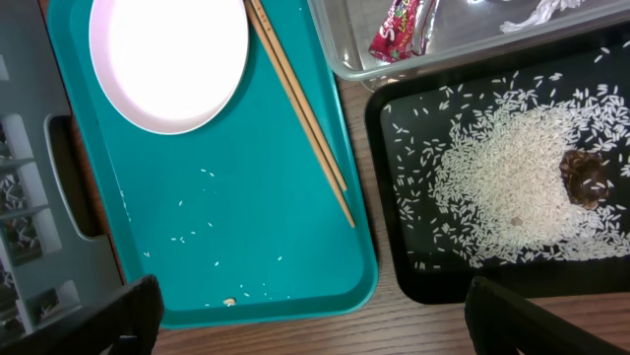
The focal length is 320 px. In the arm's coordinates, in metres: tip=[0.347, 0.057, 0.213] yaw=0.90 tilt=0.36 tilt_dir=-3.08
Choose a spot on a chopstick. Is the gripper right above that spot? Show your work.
Chopstick: at (254, 19)
Going straight down, the gripper lands at: (368, 177)
Error right in the image ≈ -0.113 m
Error up in the image ≈ 0.147 m
Image right, in the arm's axes = (cos(yaw), sin(yaw)) = (cos(0.90), sin(0.90)) = (0.622, 0.783)
Image up, in the arm's axes = (-sin(yaw), cos(yaw)) = (-0.783, 0.622)
Move = error right · image right + error up · image up = -0.113 · (0.622, 0.783) + 0.147 · (-0.783, 0.622) = (-0.185, 0.003) m
Goal = tip + move = (0.347, 0.057) + (-0.185, 0.003) = (0.162, 0.060) m
Distance to move = √((-0.185)² + 0.003²) = 0.185 m
Lined up (within 0.02 m)? 0.185 ≥ 0.02, so no
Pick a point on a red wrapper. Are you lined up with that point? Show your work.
Red wrapper: at (401, 38)
Going straight down, the gripper lands at: (368, 177)
Error right in the image ≈ 0.024 m
Error up in the image ≈ 0.118 m
Image right, in the arm's axes = (cos(yaw), sin(yaw)) = (cos(0.90), sin(0.90)) = (0.622, 0.783)
Image up, in the arm's axes = (-sin(yaw), cos(yaw)) = (-0.783, 0.622)
Move = error right · image right + error up · image up = 0.024 · (0.622, 0.783) + 0.118 · (-0.783, 0.622) = (-0.077, 0.092) m
Goal = tip + move = (0.347, 0.057) + (-0.077, 0.092) = (0.270, 0.149) m
Distance to move = √((-0.077)² + 0.092²) = 0.120 m
Lined up (within 0.02 m)? 0.120 ≥ 0.02, so no
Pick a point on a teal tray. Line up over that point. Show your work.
Teal tray: at (296, 259)
Going straight down, the gripper lands at: (368, 177)
Error right in the image ≈ -0.070 m
Error up in the image ≈ -0.092 m
Image right, in the arm's axes = (cos(yaw), sin(yaw)) = (cos(0.90), sin(0.90)) = (0.622, 0.783)
Image up, in the arm's axes = (-sin(yaw), cos(yaw)) = (-0.783, 0.622)
Move = error right · image right + error up · image up = -0.070 · (0.622, 0.783) + (-0.092) · (-0.783, 0.622) = (0.028, -0.112) m
Goal = tip + move = (0.347, 0.057) + (0.028, -0.112) = (0.375, -0.055) m
Distance to move = √(0.028² + (-0.112)²) = 0.115 m
Lined up before the move (within 0.02 m)? 0.115 ≥ 0.02, so no
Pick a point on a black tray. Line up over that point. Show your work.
Black tray: at (538, 279)
Going straight down, the gripper lands at: (368, 177)
Error right in the image ≈ 0.147 m
Error up in the image ≈ -0.079 m
Image right, in the arm's axes = (cos(yaw), sin(yaw)) = (cos(0.90), sin(0.90)) = (0.622, 0.783)
Image up, in the arm's axes = (-sin(yaw), cos(yaw)) = (-0.783, 0.622)
Move = error right · image right + error up · image up = 0.147 · (0.622, 0.783) + (-0.079) · (-0.783, 0.622) = (0.153, 0.066) m
Goal = tip + move = (0.347, 0.057) + (0.153, 0.066) = (0.500, 0.123) m
Distance to move = √(0.153² + 0.066²) = 0.167 m
Lined up before the move (within 0.02 m)? 0.167 ≥ 0.02, so no
